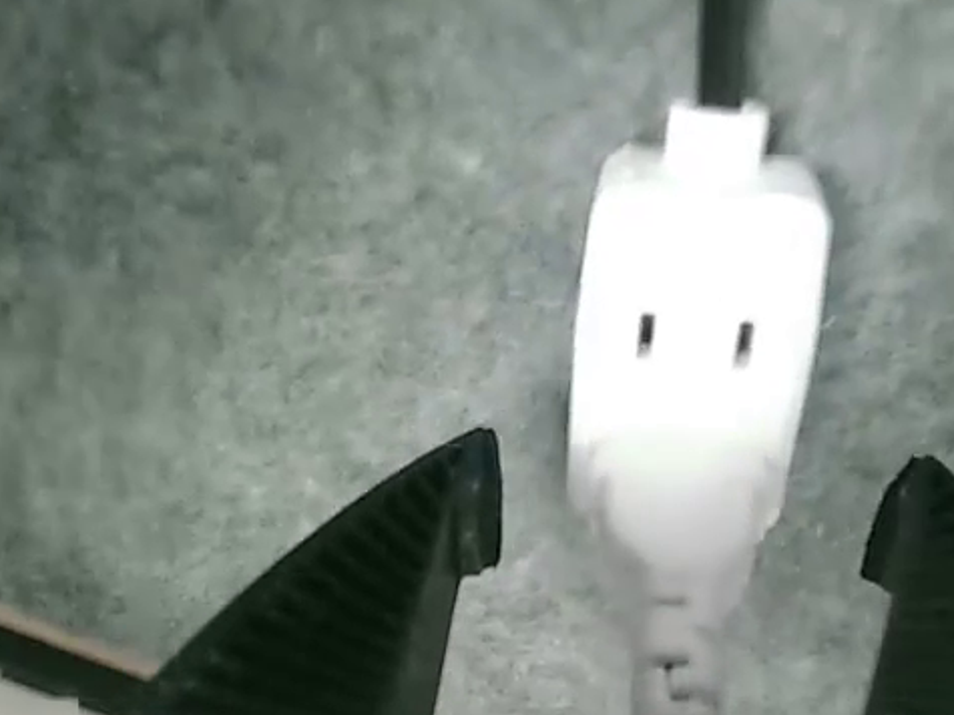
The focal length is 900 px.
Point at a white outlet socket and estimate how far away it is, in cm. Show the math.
Pixel: (695, 336)
Edge pixels: (569, 400), (796, 431)
Span in pixels = √((796 − 569)² + (431 − 400)²) = 229 px
Real span ≈ 3.0 cm
Depth = focal length × real span / span in pixels = 900 × 3.0 / 229 = 11.8 cm
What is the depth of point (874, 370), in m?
0.134
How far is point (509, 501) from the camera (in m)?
0.150
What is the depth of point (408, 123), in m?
0.119
